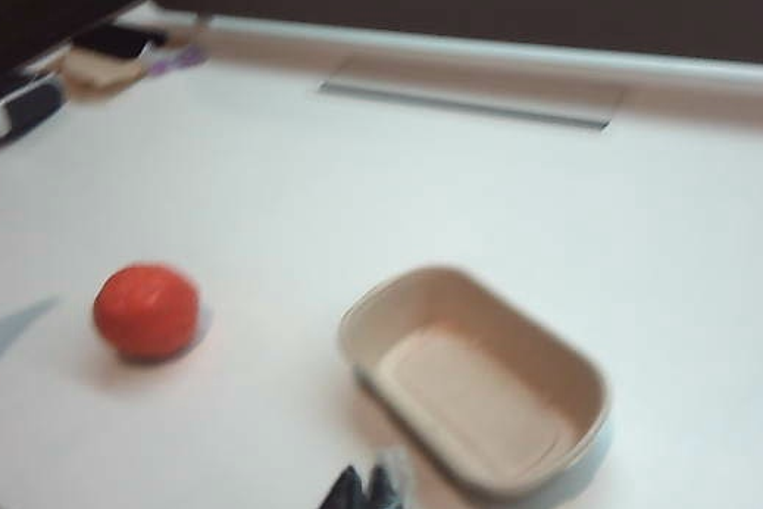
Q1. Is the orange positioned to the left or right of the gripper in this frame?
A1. left

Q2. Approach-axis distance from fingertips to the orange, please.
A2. about 12.6 inches

